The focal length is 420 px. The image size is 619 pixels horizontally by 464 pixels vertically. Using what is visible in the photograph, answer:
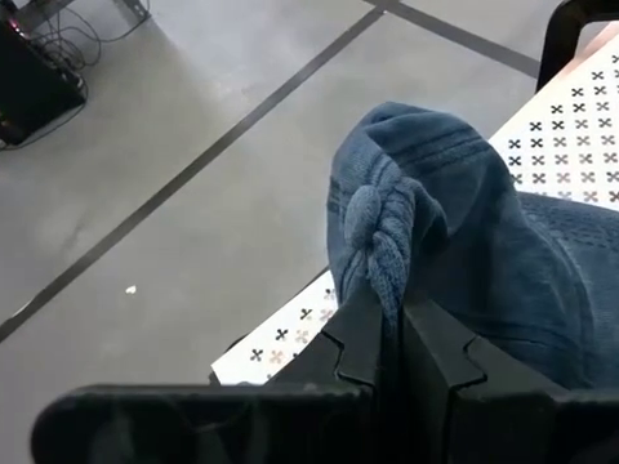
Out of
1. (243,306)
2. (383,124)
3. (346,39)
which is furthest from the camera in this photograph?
(346,39)

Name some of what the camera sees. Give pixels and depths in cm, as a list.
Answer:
- bunched crown cloth (382, 227): 10.7 cm

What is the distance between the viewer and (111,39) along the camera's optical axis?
2539 millimetres

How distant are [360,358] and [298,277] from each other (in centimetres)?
130.0

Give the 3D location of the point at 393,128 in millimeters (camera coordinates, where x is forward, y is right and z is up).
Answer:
(145, 30, 37)

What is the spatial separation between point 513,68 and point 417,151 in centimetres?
158.5

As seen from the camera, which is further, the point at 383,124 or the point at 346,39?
the point at 346,39

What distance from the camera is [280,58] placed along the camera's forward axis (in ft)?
6.348

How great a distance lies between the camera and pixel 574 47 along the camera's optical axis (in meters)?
0.402

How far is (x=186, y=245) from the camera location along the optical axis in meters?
1.598

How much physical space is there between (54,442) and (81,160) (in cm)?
233.0

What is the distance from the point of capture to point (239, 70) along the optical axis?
6.559 ft

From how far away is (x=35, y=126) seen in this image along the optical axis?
2.310 meters

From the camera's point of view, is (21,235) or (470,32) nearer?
(470,32)

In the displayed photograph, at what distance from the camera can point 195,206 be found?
5.499ft

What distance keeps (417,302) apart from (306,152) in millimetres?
1550

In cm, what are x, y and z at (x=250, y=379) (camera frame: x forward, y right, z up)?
(21.6, -2.9, -7.6)

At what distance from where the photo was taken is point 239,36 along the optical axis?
213.2cm
